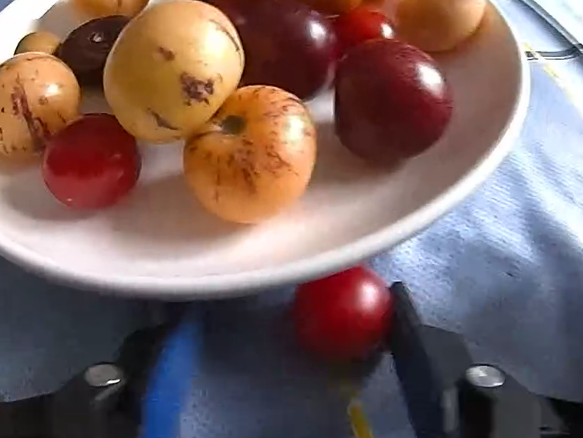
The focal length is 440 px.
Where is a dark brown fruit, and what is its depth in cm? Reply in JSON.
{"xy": [390, 92], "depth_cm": 12.8}
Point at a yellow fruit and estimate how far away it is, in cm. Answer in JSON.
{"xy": [173, 63], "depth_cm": 10.6}
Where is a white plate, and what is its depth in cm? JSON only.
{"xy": [157, 243], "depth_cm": 12.7}
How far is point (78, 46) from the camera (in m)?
0.169
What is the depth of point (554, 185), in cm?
15.8
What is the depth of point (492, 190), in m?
0.157
